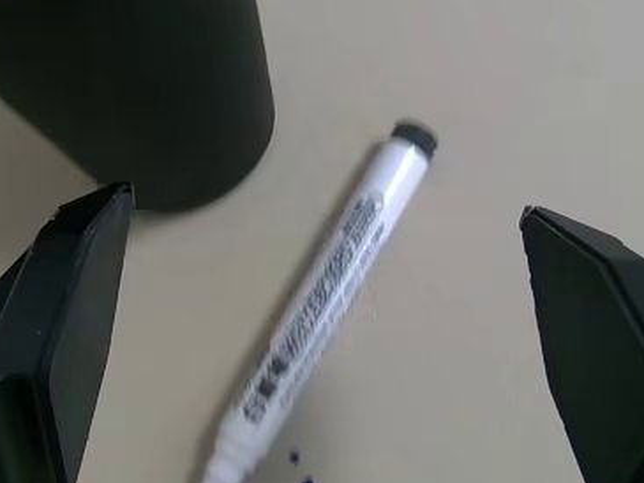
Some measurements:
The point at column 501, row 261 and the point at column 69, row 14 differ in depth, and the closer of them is the point at column 69, row 14.
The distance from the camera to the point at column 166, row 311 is 0.206 meters.
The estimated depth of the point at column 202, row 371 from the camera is 0.200 meters.
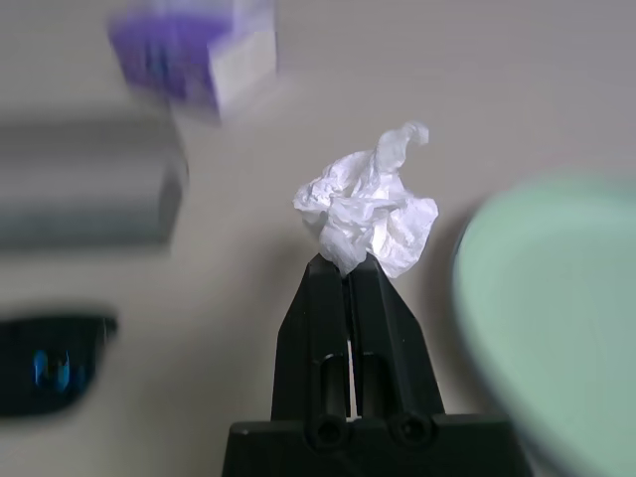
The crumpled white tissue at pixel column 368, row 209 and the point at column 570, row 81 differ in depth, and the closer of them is the crumpled white tissue at pixel column 368, row 209.
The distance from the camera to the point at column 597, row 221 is 0.233 meters.
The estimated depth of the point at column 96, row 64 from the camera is 0.409 meters.
